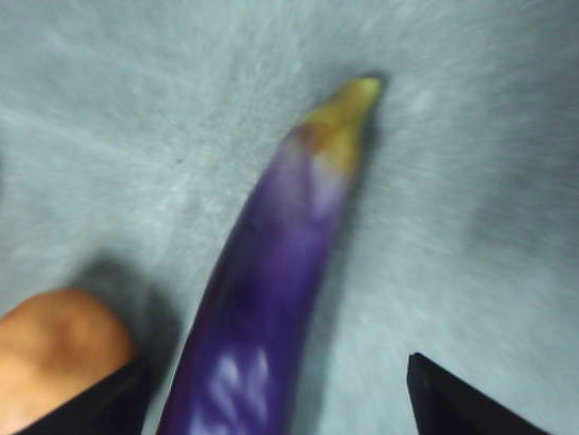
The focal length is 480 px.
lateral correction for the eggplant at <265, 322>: left 0.2 in
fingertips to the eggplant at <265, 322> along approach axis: 0.9 in
